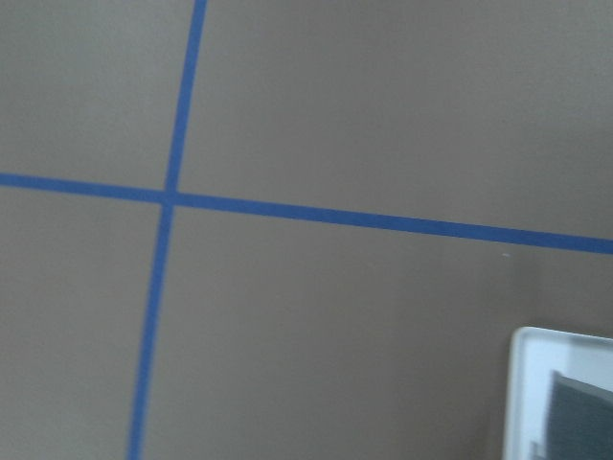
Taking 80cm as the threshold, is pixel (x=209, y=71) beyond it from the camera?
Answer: no
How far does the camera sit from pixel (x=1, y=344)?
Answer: 33.3cm
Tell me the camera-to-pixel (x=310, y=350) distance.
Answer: 31.2cm
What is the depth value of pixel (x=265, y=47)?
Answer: 34.2cm
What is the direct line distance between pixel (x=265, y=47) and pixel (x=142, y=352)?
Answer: 24.6cm
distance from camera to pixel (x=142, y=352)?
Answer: 32.2cm
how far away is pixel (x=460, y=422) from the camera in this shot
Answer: 29.6cm
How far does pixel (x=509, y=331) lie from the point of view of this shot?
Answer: 30.1cm
